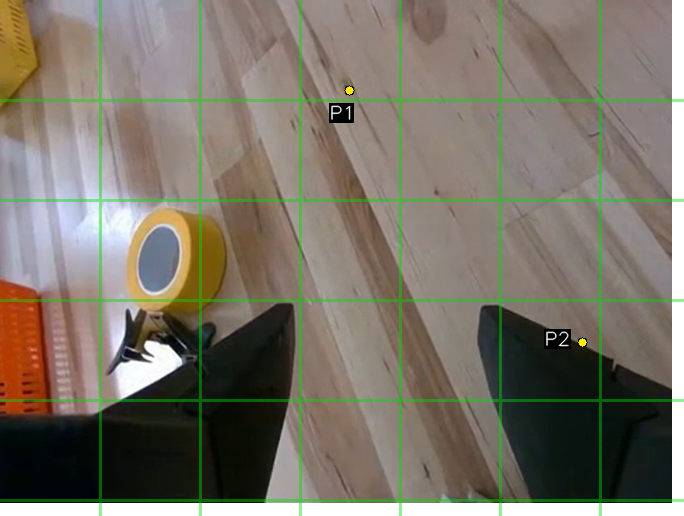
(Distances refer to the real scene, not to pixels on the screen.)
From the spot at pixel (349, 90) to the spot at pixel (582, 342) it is six inches.
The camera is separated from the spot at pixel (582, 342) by six inches.
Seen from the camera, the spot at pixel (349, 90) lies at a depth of nine inches.
